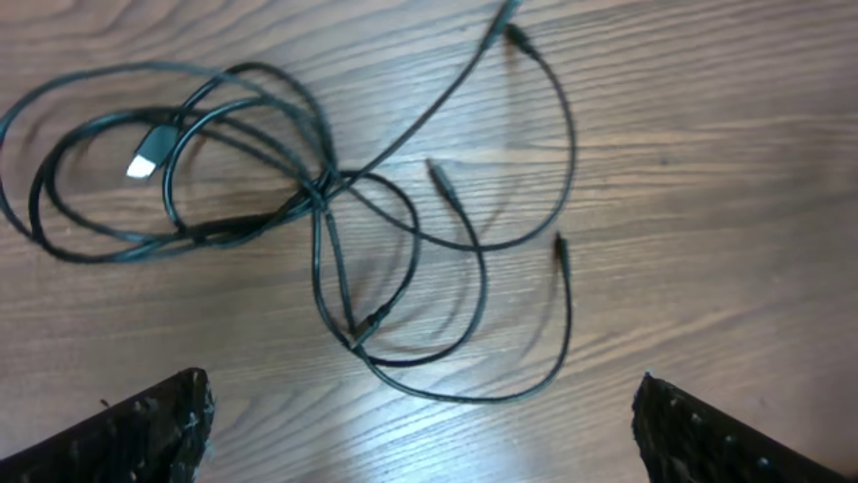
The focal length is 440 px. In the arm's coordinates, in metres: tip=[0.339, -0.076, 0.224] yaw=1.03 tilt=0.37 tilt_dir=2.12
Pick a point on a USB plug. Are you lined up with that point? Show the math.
USB plug: at (141, 164)
Where the gripper would land: (372, 248)
Error right in the picture ≈ -0.152 m
Error up in the picture ≈ 0.059 m
Picture right, in the arm's axes = (cos(yaw), sin(yaw)) = (cos(1.03), sin(1.03)) = (0.515, 0.857)
Picture up, in the arm's axes = (-sin(yaw), cos(yaw)) = (-0.857, 0.515)
Move = error right × picture right + error up × picture up = -0.152 × (0.515, 0.857) + 0.059 × (-0.857, 0.515) = (-0.129, -0.100) m
Target = tip + move = (0.339, -0.076) + (-0.129, -0.100) = (0.210, -0.176) m
Length of the move = √((-0.129)² + (-0.100)²) = 0.163 m
Lined up (within 0.02 m)? 0.163 ≥ 0.02, so no
